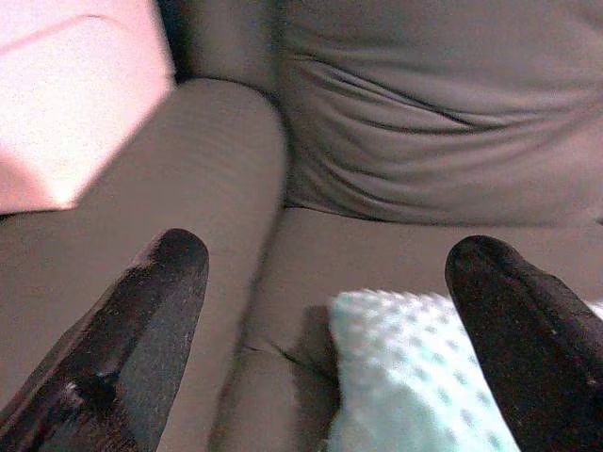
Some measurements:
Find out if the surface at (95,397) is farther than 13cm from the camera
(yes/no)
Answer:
no
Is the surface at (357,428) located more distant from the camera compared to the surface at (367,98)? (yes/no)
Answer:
no
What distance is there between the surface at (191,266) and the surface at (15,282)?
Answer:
roughly 28.6cm
